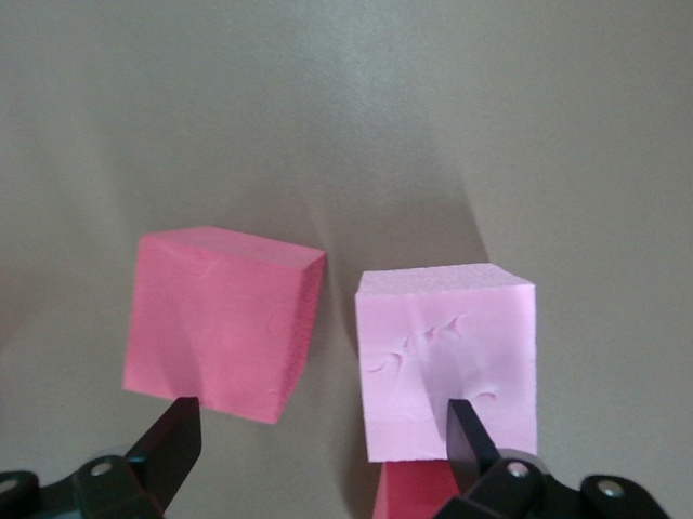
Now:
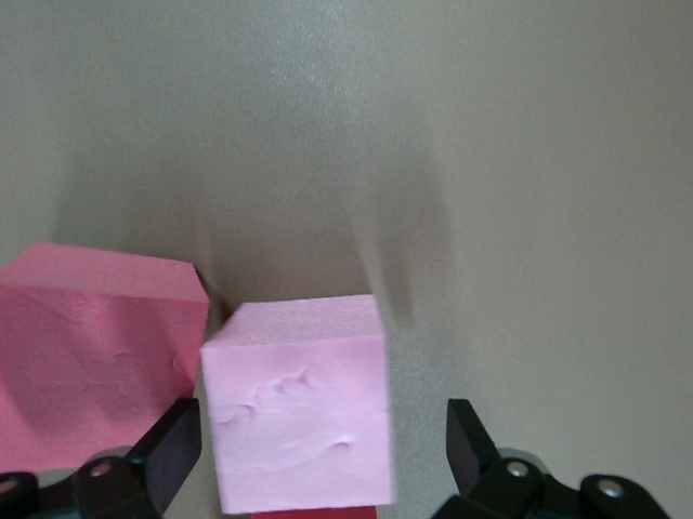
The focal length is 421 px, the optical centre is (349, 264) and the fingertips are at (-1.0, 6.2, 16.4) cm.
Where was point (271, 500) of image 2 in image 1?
[415, 449]
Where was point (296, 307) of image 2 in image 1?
[419, 272]
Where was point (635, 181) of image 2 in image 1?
out of view
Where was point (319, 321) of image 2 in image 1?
[455, 279]
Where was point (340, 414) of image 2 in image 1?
[487, 363]
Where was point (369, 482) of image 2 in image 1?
[515, 434]
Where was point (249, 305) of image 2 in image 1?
[370, 272]
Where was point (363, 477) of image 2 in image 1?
[508, 428]
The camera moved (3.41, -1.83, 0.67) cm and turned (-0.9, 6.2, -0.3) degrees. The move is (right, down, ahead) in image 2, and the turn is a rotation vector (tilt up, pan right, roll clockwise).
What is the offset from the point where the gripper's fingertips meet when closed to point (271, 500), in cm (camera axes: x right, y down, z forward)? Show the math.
In image 1: (415, 449)
Lens distortion: small
Without the rotation = (415, 449) rotated by (0.9, -6.2, 0.3) degrees = (368, 439)
Disparity in x = 368 − 271 = 97 px
Pixels from centre = 368 − 349 = 19 px
Depth = (focal length × move right − pixels from centre × move ahead) ÷ disparity = (421 × 3.41 − 19 × 0.67) ÷ 97 = (1435.61 − 12.73) ÷ 97 = 1422.88 ÷ 97 = 14.7 cm
Right of the camera = (x − centre x) × depth ÷ focal length = (271 − 349) × 14.7 ÷ 421 = -2.7 cm
Down from the camera = (y − centre y) × depth ÷ focal length = (500 − 264) × 14.7 ÷ 421 = 8.2 cm
From the fingertips = (right, down, depth) − fingertips = (-2.7, 8.2, 14.7) − (-1.0, 6.2, 16.4) = (-1.7, 2.0, -1.7) cm
Between the fingers? no
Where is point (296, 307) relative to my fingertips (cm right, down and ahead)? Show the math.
In image 1: (419, 272)
Lens distortion: small
Without the rotation = (419, 272) rotated by (0.9, -6.2, 0.3) degrees = (373, 266)
Disparity in x = 373 − 296 = 77 px
Pixels from centre = 373 − 349 = 24 px
Depth = (focal length × move right − pixels from centre × move ahead) ÷ disparity = (421 × 3.41 − 24 × 0.67) ÷ 77 = (1435.61 − 16.08) ÷ 77 = 1419.53 ÷ 77 = 18.4 cm
Right of the camera = (x − centre x) × depth ÷ focal length = (296 − 349) × 18.4 ÷ 421 = -2.3 cm
Down from the camera = (y − centre y) × depth ÷ focal length = (307 − 264) × 18.4 ÷ 421 = 1.9 cm
From the fingertips = (right, down, depth) − fingertips = (-2.3, 1.9, 18.4) − (-1.0, 6.2, 16.4) = (-1.3, -4.3, 2.0) cm
Between the fingers? no
